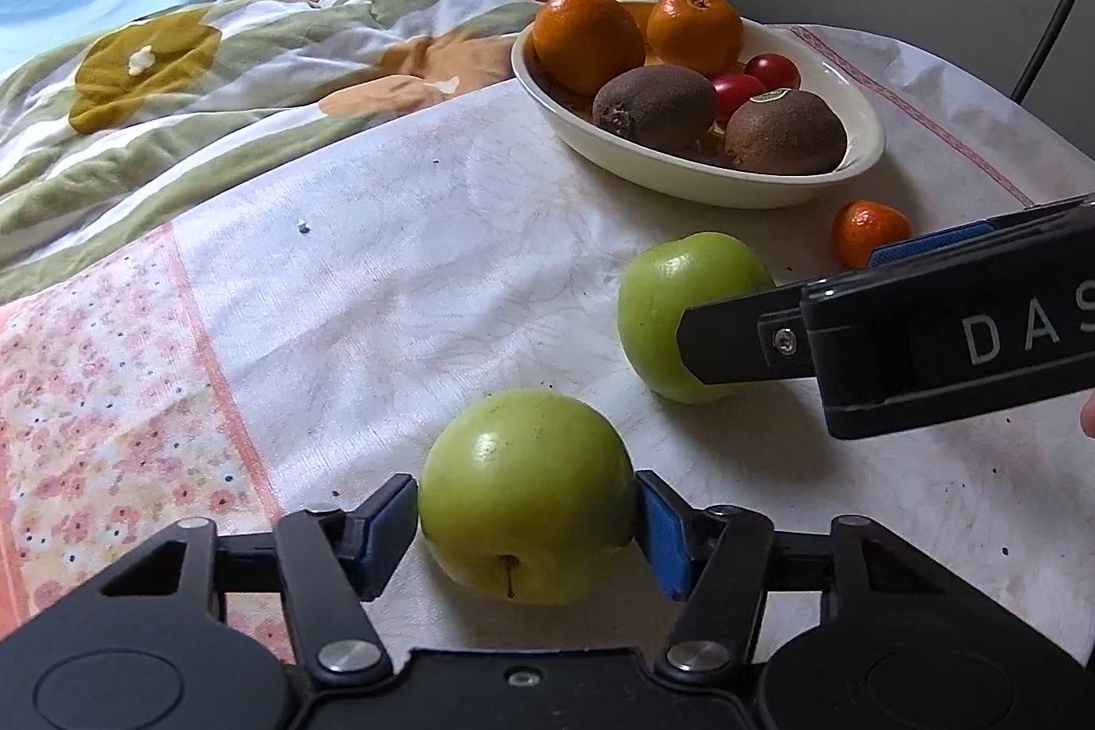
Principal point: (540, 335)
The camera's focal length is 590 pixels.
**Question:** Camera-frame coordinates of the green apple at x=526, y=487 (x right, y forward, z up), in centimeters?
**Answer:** [0.1, 11.9, -2.8]

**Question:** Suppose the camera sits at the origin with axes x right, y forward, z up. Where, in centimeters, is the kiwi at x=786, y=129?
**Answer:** [11.5, 22.8, 9.8]

